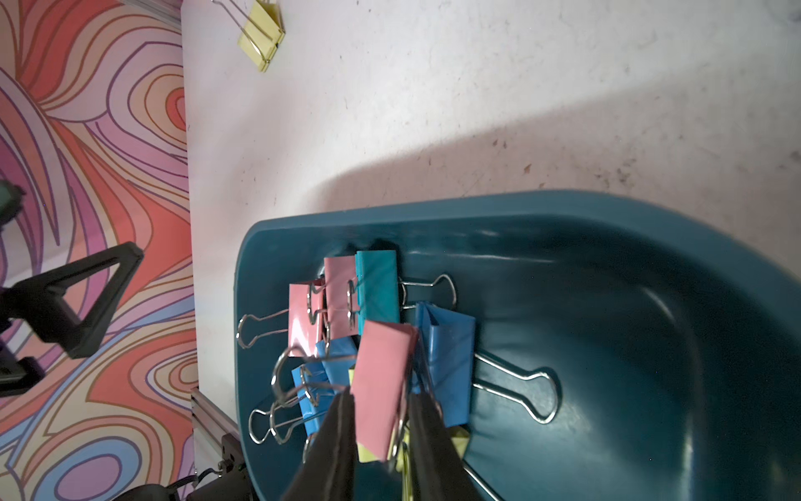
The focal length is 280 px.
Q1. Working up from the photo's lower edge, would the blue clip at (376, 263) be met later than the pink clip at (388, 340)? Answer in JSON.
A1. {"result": "yes"}

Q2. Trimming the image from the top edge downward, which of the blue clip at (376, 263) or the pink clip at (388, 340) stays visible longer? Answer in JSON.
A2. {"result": "the pink clip"}

